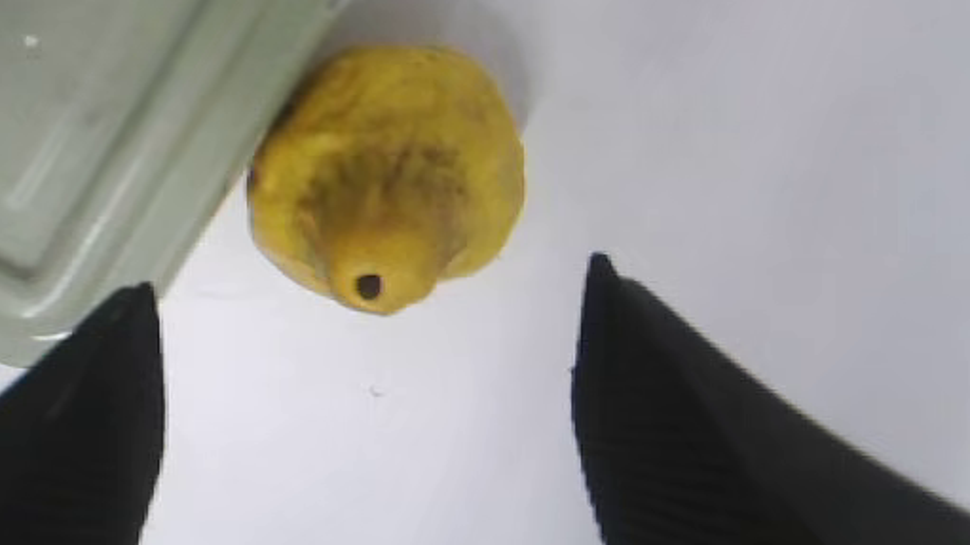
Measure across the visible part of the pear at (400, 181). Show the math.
Real span ~ 6.5 cm
Edge pixels: (291, 108), (502, 249)
Span in the image = sqrt((502 - 291)**2 + (249 - 108)**2) = 254 px
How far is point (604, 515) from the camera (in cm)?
11.2
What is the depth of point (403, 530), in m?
0.302
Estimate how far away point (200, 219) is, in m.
0.224
